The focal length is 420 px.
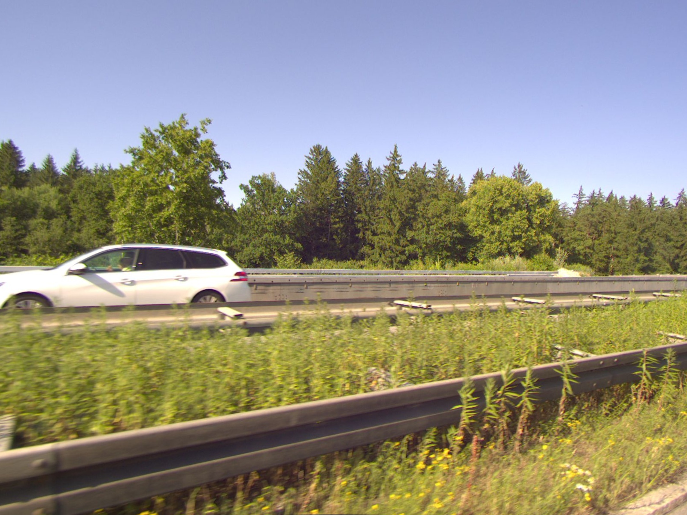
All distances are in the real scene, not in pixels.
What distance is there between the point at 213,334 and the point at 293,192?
7154 centimetres

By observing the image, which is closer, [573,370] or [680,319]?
[573,370]

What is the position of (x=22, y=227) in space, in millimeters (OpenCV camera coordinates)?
(-47999, -4340, 62663)

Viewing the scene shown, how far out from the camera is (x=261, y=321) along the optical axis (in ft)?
11.2

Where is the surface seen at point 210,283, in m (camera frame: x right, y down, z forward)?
(-2.49, 0.48, 7.88)

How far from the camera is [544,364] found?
309cm

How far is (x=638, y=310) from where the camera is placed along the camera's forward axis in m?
5.18

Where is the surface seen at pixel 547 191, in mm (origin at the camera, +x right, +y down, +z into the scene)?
(34002, -10628, 70982)

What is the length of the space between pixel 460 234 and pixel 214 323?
225 feet

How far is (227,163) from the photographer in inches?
836

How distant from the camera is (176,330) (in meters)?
2.55

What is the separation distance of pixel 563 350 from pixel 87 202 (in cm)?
7860

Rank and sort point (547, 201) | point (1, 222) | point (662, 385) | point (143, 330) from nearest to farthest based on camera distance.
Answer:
point (143, 330)
point (662, 385)
point (1, 222)
point (547, 201)

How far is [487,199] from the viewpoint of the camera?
67.7 m

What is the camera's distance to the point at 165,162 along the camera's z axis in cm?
1857

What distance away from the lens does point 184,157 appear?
17.6 meters

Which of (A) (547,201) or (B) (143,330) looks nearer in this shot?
(B) (143,330)

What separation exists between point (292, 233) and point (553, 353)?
7015cm

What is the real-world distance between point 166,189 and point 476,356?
687 inches

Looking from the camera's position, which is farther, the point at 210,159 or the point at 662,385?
the point at 210,159

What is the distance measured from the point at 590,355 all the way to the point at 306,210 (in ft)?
239

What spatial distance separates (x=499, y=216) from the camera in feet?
223

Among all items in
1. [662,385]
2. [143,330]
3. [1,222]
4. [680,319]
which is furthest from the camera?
[1,222]
